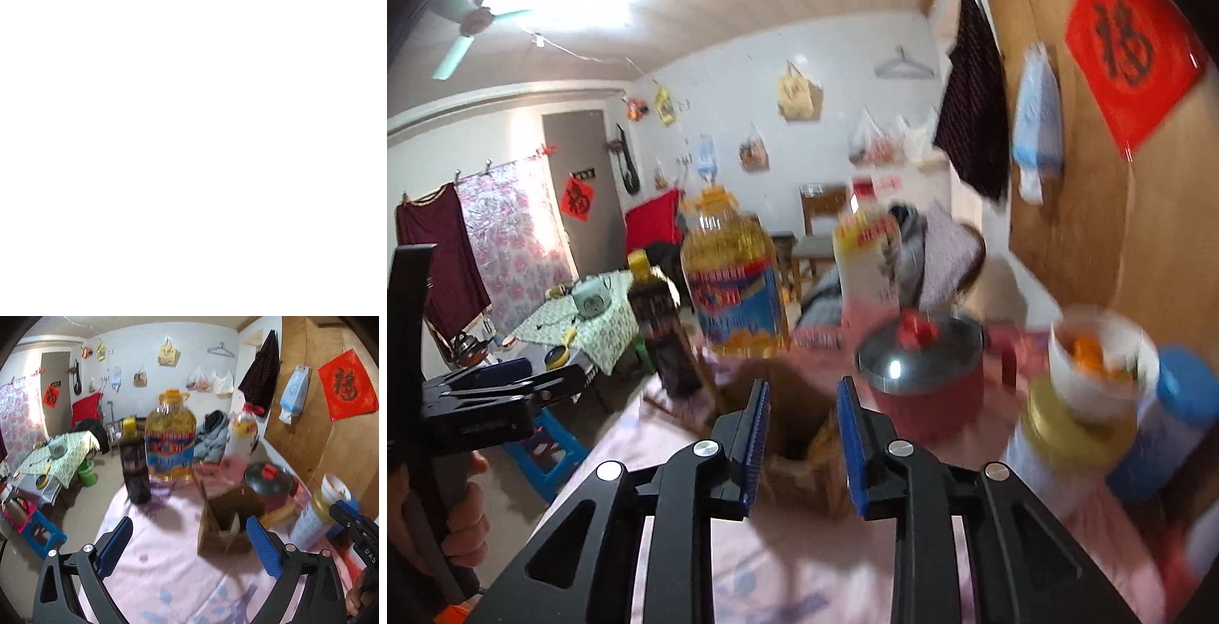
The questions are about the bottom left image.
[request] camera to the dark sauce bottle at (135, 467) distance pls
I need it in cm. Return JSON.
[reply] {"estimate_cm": 37.3}
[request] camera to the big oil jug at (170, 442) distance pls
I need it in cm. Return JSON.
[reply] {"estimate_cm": 41.6}
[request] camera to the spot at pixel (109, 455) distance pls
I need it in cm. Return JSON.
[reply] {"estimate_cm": 204.7}
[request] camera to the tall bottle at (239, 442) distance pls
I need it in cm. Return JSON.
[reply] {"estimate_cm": 44.4}
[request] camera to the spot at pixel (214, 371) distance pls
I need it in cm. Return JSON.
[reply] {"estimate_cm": 180.2}
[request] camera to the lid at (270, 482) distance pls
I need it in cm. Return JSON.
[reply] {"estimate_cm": 38.3}
